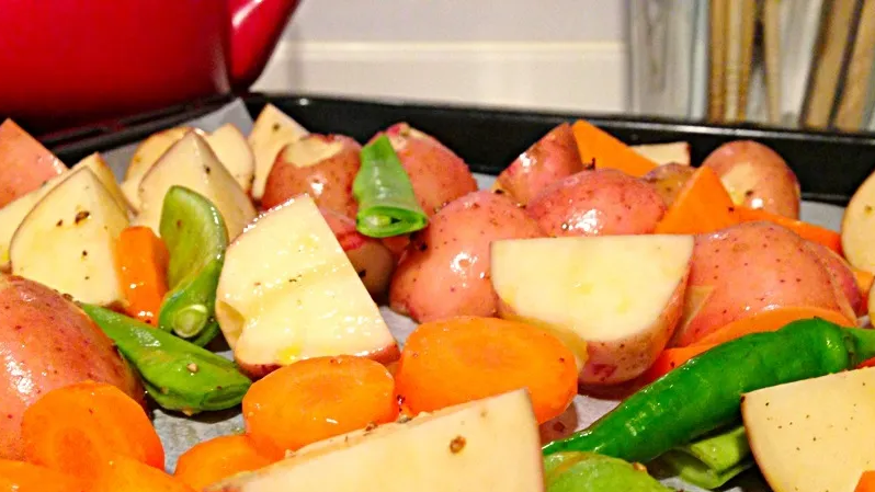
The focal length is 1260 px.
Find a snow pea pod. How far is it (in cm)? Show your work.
Pixel: (172, 366)
Edge pixels: (82, 307), (238, 403)
Span in the image = √((238 - 82)² + (403 - 307)²) = 183 px
True span ≈ 4.1 cm
Distance = focal length × true span / span in the image = 1260 × 4.1 / 183 = 28.2 cm
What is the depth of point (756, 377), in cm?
26.0
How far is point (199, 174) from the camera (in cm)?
33.3
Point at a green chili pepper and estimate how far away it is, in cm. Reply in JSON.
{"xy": [730, 380], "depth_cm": 25.8}
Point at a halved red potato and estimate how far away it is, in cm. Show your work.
Pixel: (457, 258)
Edge pixels: (405, 313), (511, 199)
Span in the image = √((511 - 405)² + (313 - 199)²) = 156 px
True span ≈ 3.8 cm
Distance = focal length × true span / span in the image = 1260 × 3.8 / 156 = 30.7 cm
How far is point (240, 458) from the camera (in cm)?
25.7
